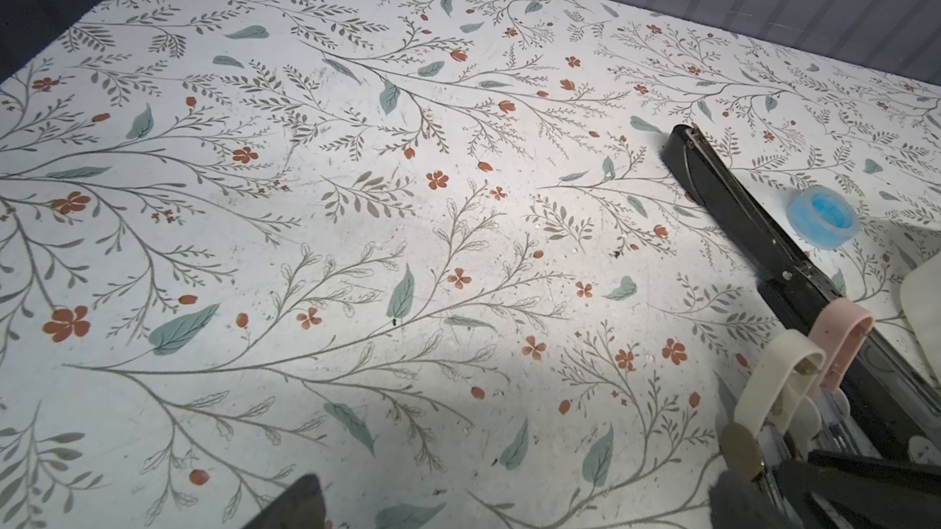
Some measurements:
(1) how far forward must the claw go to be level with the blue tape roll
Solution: 10.3 in
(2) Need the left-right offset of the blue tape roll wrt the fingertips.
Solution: 10.8 in right
